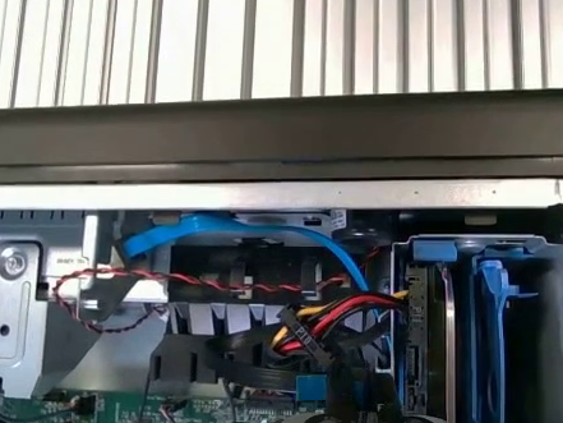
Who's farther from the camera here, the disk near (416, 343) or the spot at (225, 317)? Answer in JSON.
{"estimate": "spot at (225, 317)"}
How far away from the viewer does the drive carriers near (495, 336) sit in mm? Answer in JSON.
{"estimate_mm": 206}
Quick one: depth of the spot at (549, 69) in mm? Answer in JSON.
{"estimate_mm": 365}
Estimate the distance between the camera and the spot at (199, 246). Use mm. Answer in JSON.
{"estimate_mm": 273}
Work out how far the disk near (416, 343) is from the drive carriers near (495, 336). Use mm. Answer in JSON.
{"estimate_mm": 47}
